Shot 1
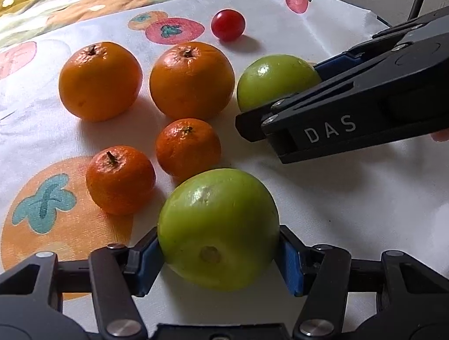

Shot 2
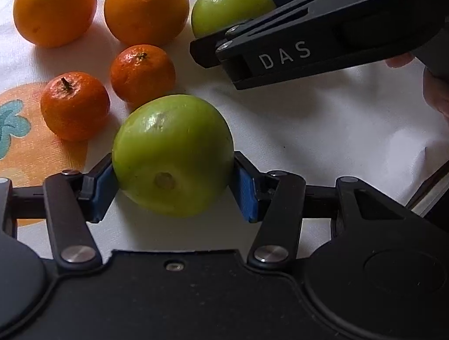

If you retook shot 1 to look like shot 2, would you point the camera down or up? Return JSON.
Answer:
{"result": "down"}
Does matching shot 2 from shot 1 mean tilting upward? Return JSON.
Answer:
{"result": "no"}
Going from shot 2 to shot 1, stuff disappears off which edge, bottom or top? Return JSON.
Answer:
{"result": "bottom"}
